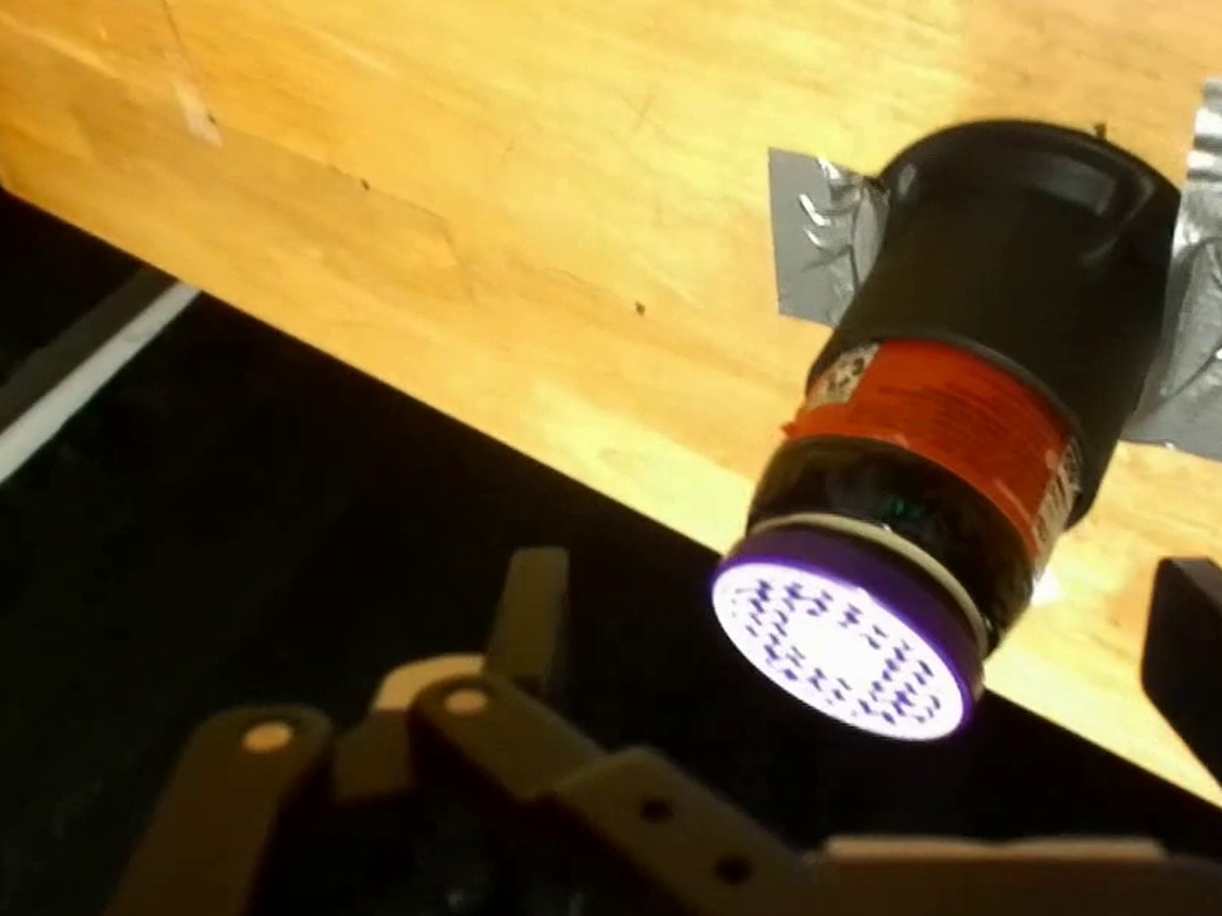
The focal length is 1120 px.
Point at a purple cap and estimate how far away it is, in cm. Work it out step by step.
Pixel: (837, 618)
Endpoints: (720, 564), (975, 691)
Apparent size = √((975 - 720)² + (691 - 564)²) = 285 px
Real size ≈ 6.3 cm
Distance = focal length × real size / apparent size = 1120 × 6.3 / 285 = 24.8 cm
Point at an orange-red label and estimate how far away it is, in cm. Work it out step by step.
Pixel: (912, 396)
Endpoints: (826, 368), (1074, 495)
Apparent size = √((1074 - 826)² + (495 - 368)²) = 279 px
Real size ≈ 6.8 cm
Distance = focal length × real size / apparent size = 1120 × 6.8 / 279 = 27.3 cm
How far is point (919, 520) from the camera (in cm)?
24.8
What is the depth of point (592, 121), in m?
0.379
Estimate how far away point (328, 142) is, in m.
0.478
